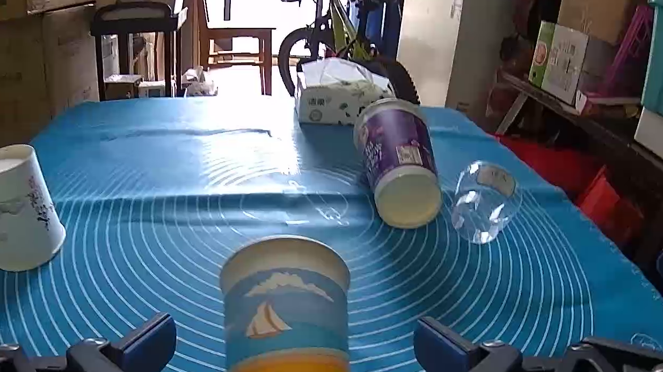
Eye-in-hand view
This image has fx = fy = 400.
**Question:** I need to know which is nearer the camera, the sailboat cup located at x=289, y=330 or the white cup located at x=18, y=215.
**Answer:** I'd say the sailboat cup.

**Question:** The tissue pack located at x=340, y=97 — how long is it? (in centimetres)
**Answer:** Estimated 13.7 cm.

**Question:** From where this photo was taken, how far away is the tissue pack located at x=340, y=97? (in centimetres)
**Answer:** Roughly 51.5 cm.

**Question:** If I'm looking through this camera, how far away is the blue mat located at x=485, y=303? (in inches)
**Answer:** I'd estimate 10.3 in.

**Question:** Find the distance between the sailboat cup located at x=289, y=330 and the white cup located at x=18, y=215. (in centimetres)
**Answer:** Looks like 21.6 cm.

